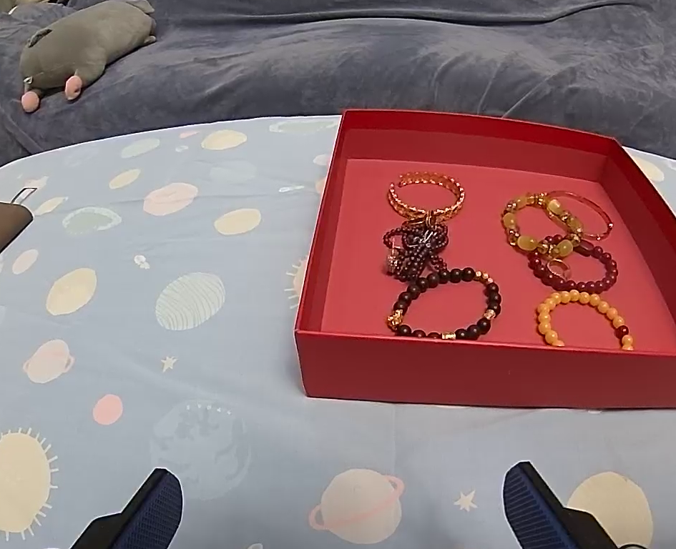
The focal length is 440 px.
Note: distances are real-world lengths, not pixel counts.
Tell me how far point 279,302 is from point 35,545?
0.645ft

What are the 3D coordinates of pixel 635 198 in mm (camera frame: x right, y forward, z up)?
(235, 291, 70)

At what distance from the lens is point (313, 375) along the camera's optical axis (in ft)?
0.639

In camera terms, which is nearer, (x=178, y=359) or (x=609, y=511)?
(x=609, y=511)

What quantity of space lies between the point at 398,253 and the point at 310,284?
9.3 cm

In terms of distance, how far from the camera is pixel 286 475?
0.593ft

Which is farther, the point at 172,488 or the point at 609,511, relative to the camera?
the point at 609,511

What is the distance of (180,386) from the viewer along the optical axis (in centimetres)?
21.8

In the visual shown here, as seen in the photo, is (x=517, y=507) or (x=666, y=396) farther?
(x=666, y=396)

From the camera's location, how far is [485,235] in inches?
11.70

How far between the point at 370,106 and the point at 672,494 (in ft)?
2.606

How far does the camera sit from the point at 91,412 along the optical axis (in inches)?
8.13

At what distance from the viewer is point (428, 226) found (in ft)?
0.940

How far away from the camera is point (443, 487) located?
17.3cm

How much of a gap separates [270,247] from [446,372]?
0.158 metres

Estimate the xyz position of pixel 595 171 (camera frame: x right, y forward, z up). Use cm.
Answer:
(23.1, 34.5, 10.2)

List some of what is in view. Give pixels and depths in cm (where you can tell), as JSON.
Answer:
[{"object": "gold chain bracelet", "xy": [425, 195]}, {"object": "yellow beaded bracelet", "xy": [586, 317]}, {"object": "tangled purple strand", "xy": [413, 249]}, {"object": "red box", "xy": [518, 373], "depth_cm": 17.8}, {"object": "planet-print tabletop", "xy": [194, 423], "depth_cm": 20.2}, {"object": "dark beaded bracelet", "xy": [444, 303]}]

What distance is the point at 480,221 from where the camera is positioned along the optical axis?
0.308m
